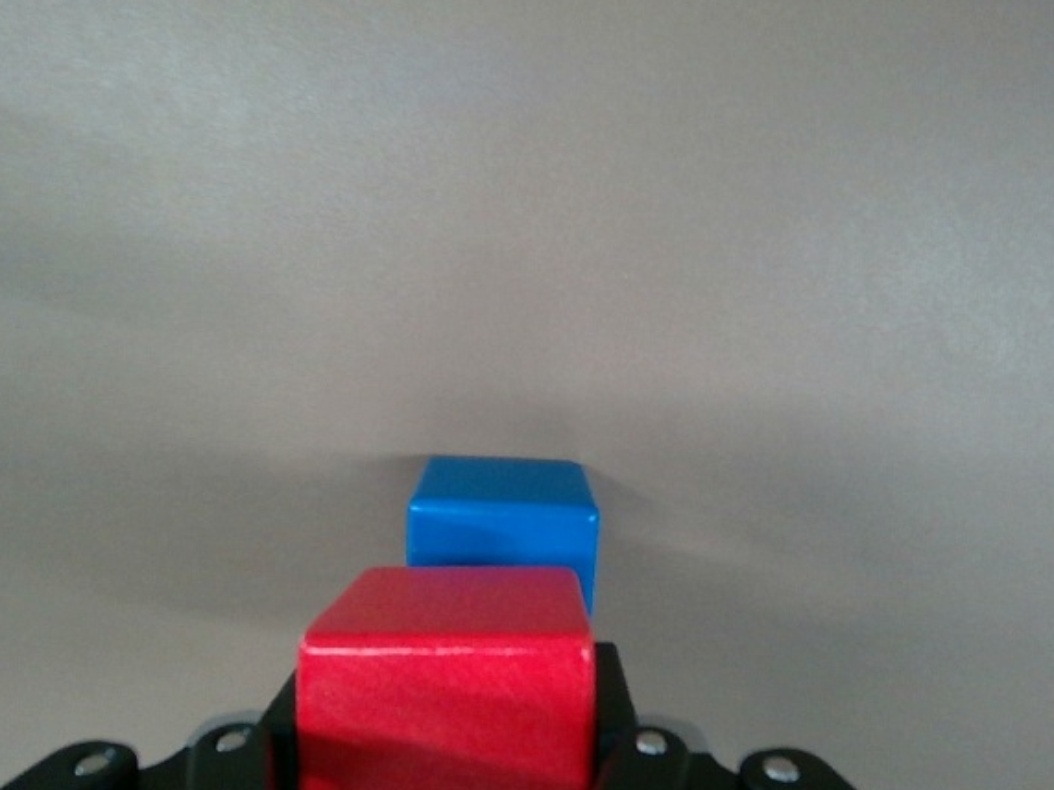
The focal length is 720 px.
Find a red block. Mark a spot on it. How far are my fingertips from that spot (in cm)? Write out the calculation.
Where the fingertips would meet: at (468, 682), depth ≈ 16.4 cm
Red block: at (447, 678), depth ≈ 12.0 cm
Ahead = object depth - fingertip depth = 12.0 - 16.4 = -4.4 cm
Right of the fingertips ≈ -0.1 cm
Down from the fingertips ≈ -1.7 cm
Total distance = √(ahead² + right² + down²) = √((-4.4)² + (-0.1)² + (-1.7)²) = 4.7 cm
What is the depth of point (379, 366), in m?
0.22
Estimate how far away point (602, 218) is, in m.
0.21
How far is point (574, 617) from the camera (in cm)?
13.3
